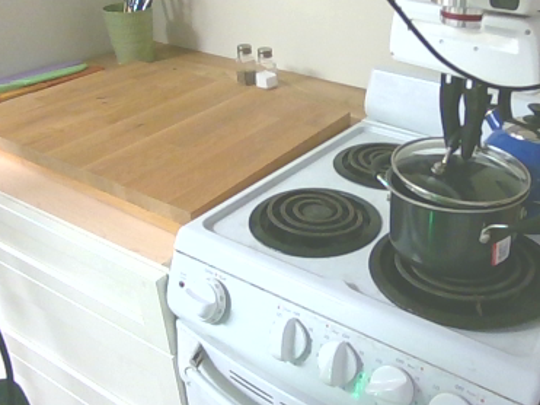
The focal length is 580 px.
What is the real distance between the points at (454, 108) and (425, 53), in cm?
7.0
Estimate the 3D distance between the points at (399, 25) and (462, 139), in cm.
14.9
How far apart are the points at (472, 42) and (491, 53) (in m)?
0.025
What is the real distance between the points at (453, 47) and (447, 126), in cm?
9.4
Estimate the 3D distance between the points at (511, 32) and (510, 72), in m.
0.038
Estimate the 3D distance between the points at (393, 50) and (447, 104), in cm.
9.3
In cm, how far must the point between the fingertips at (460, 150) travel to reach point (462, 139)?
2.5
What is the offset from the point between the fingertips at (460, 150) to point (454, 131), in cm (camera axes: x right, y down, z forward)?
-1.0, -2.1, -1.5
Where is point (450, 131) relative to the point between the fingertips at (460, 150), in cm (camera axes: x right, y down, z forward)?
-1.4, -2.1, -1.2
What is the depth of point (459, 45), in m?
0.611
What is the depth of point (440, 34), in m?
0.627
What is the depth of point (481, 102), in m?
0.636
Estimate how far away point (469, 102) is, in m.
0.633
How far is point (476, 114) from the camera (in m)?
0.642
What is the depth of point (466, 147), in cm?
66.4
